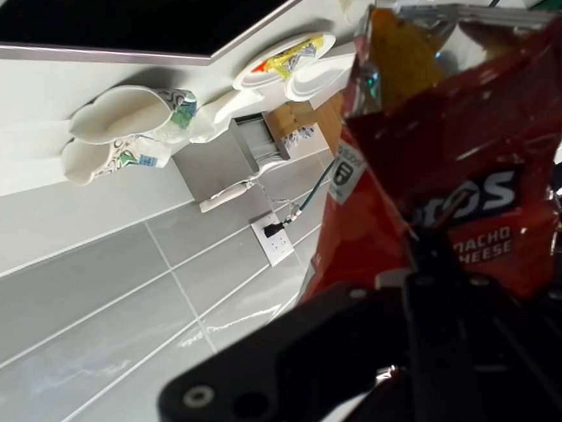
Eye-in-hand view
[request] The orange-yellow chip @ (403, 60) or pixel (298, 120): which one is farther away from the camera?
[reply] pixel (298, 120)
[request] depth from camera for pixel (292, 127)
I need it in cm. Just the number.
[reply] 97.5
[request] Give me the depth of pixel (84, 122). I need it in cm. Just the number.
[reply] 50.9
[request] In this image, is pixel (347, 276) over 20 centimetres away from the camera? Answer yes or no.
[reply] no
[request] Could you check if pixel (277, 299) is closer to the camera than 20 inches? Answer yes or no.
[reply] no
